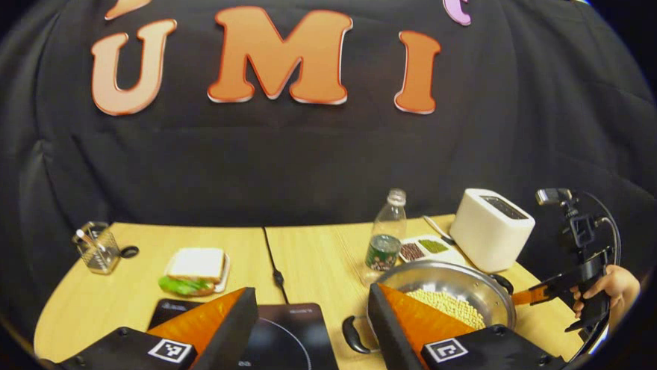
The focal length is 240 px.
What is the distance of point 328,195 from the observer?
2.200ft

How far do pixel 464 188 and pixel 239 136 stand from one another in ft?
2.571

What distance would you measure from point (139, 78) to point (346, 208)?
73.0 cm

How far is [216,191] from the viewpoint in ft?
1.962

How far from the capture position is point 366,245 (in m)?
0.612

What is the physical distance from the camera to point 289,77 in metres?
0.514

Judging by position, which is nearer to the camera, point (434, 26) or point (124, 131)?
point (124, 131)

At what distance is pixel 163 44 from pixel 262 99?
338mm

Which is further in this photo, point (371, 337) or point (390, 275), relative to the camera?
point (390, 275)

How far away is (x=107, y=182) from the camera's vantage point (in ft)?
1.670

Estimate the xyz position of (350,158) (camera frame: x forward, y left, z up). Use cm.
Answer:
(63.6, -6.1, 8.2)

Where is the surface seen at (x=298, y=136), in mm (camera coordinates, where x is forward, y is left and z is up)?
(582, 75, 139)

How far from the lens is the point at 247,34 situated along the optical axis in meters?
0.442

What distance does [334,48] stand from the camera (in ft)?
1.659

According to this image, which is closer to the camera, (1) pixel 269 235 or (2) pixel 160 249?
(2) pixel 160 249

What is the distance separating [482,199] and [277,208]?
55.9cm

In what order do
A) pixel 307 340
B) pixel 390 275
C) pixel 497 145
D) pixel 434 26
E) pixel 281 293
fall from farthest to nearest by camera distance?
pixel 497 145 → pixel 434 26 → pixel 281 293 → pixel 390 275 → pixel 307 340

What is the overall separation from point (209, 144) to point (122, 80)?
13.98 inches

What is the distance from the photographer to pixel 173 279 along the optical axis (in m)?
0.341

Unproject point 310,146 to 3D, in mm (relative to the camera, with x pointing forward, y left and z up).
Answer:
(600, 46, 111)

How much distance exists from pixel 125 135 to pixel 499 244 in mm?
1010

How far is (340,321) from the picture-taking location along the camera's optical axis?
0.360m

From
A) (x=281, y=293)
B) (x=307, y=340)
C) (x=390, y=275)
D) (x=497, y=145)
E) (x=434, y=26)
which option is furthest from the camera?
(x=497, y=145)
